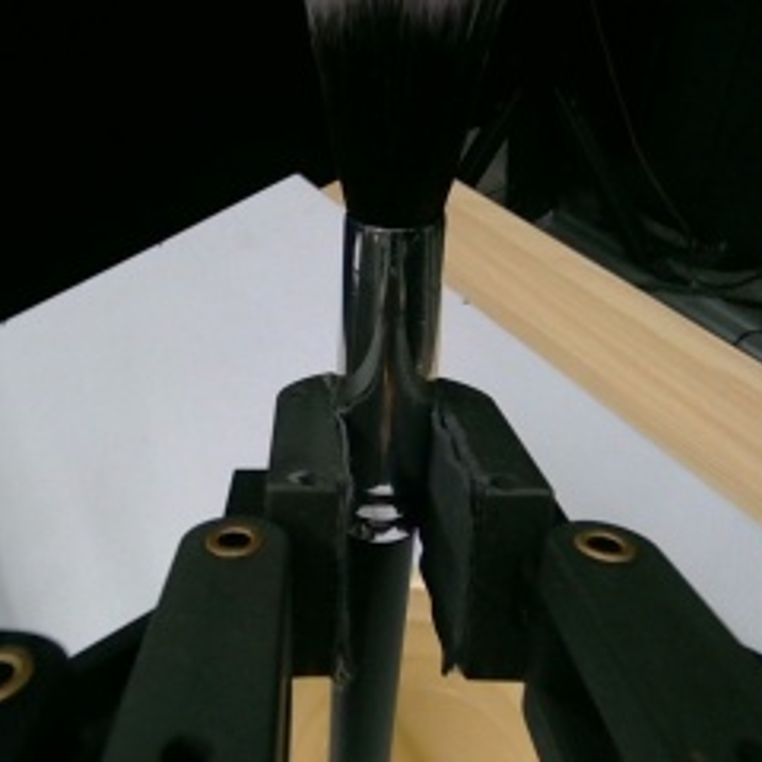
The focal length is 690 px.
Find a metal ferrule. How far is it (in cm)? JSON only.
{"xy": [392, 255], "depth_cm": 8.0}
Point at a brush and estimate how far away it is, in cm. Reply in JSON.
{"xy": [398, 49], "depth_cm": 6.6}
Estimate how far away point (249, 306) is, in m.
0.455
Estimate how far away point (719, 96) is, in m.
1.180
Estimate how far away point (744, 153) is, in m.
1.221
